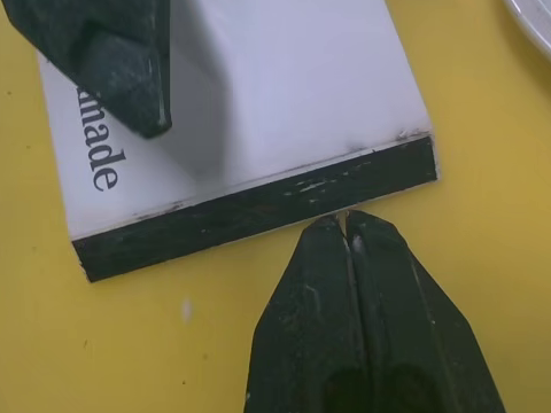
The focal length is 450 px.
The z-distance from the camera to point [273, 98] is 10.4 centimeters.
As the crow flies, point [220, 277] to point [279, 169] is 2.7 centimeters.
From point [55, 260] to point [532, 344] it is 10.7 centimeters.
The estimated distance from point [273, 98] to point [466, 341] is 6.6 centimeters.
